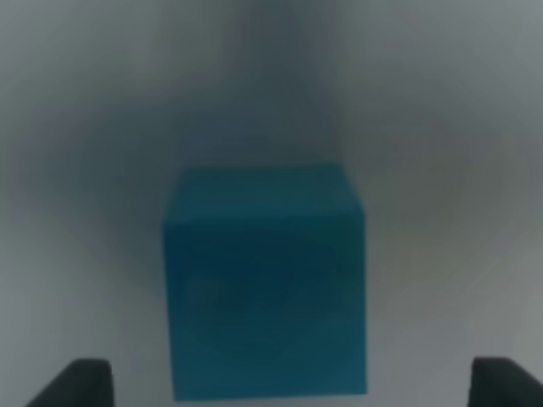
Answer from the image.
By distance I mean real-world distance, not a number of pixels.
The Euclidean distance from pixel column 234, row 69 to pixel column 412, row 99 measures 41 millimetres.
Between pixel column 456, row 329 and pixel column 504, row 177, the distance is 38 millimetres.
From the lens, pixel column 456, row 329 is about 184 millimetres away.
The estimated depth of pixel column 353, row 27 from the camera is 169 millimetres.
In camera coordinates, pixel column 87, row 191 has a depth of 176 millimetres.
